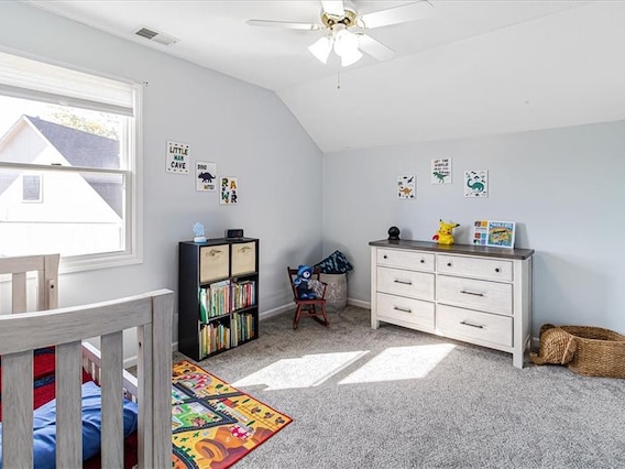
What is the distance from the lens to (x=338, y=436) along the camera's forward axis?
195 cm

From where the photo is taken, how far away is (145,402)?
931 millimetres

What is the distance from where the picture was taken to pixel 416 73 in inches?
121

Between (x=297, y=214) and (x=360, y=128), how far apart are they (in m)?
1.21

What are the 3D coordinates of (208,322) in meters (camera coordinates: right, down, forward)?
(-0.84, 0.71, 2.93)

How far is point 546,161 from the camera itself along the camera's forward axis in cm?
311

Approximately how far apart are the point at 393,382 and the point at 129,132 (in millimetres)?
2709

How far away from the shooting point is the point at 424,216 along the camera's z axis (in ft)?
12.5

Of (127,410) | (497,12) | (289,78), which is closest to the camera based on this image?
(127,410)

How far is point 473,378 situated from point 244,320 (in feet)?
6.27

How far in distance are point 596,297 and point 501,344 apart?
888 millimetres

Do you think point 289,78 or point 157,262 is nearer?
point 157,262

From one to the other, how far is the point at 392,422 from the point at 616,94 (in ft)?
9.24

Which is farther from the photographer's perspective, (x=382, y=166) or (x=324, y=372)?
(x=382, y=166)

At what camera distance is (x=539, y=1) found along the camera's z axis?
213 cm

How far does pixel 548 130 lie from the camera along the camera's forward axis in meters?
3.09

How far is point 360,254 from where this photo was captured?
14.3ft

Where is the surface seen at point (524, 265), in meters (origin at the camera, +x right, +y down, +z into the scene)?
(1.65, 0.24, 2.79)

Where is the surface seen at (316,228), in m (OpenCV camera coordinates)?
(0.05, -0.08, 4.59)

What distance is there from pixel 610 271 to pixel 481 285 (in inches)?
39.1

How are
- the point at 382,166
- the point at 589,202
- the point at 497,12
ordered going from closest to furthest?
the point at 497,12 < the point at 589,202 < the point at 382,166

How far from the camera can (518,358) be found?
8.99 feet

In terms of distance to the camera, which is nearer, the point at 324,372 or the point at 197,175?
the point at 324,372
